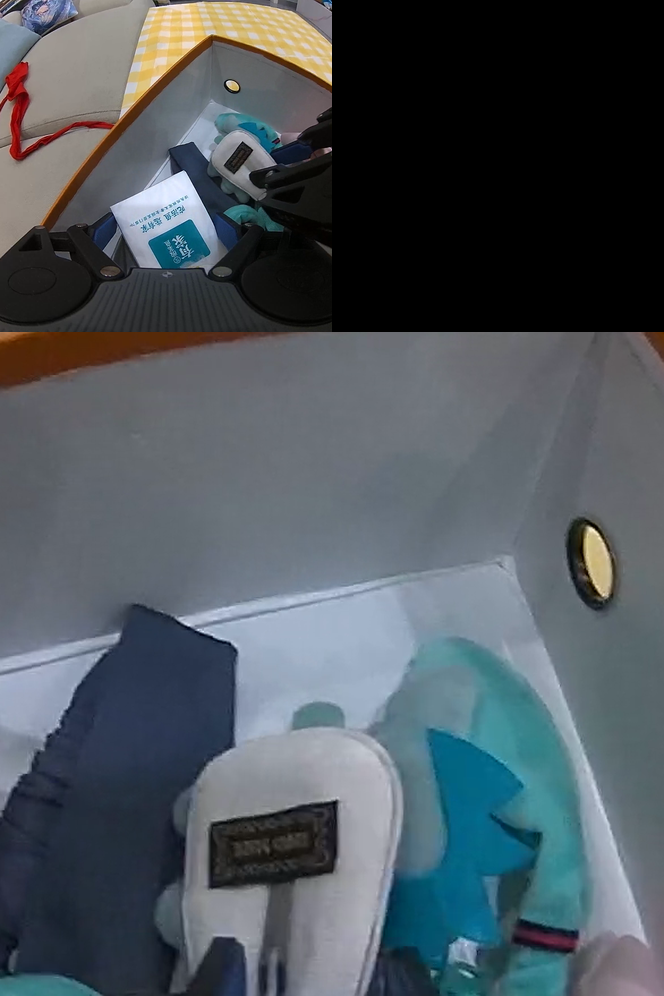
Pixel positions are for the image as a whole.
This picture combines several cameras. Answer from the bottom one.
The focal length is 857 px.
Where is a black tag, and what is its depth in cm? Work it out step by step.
Pixel: (298, 866)
Opposite edges: (266, 813), (280, 885)
Span in pixels = √((280 - 266)² + (885 - 813)²) = 73 px
Real span ≈ 1.5 cm
Distance from the camera = focal length · real span / span in pixels = 857 · 1.5 / 73 = 17.6 cm
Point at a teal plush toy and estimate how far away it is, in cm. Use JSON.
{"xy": [479, 820], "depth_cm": 18.6}
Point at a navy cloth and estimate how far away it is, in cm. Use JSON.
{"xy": [117, 820], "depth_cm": 20.2}
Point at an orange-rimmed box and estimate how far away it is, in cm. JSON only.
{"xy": [60, 333], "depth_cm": 13.2}
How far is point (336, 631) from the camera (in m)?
0.24
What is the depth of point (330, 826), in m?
0.17
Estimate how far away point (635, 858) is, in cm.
21.0
